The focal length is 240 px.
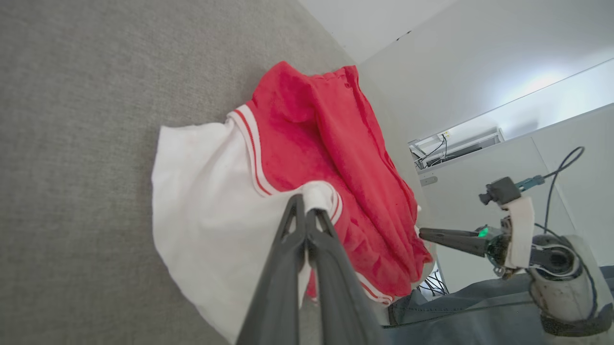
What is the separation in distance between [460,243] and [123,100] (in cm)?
41.6

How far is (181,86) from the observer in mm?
153

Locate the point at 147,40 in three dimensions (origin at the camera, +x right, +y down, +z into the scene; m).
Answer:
(-0.101, -0.090, 0.143)

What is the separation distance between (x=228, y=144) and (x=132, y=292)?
3.81 inches

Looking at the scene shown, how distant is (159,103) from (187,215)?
71 mm

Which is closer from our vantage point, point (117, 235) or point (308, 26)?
point (117, 235)

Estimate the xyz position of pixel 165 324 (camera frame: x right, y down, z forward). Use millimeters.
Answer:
(-77, 76, 123)

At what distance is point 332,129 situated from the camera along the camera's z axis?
23.2 centimetres

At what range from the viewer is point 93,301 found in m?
0.103

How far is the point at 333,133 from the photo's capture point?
0.769 feet

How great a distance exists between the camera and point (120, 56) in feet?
0.423

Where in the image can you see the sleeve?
(206,210)

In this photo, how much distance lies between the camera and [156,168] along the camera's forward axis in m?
0.128

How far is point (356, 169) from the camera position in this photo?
0.844 feet

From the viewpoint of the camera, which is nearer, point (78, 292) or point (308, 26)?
point (78, 292)

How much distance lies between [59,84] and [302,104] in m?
0.162

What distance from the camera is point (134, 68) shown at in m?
0.133

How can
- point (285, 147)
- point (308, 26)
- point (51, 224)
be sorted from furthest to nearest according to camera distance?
point (308, 26)
point (285, 147)
point (51, 224)
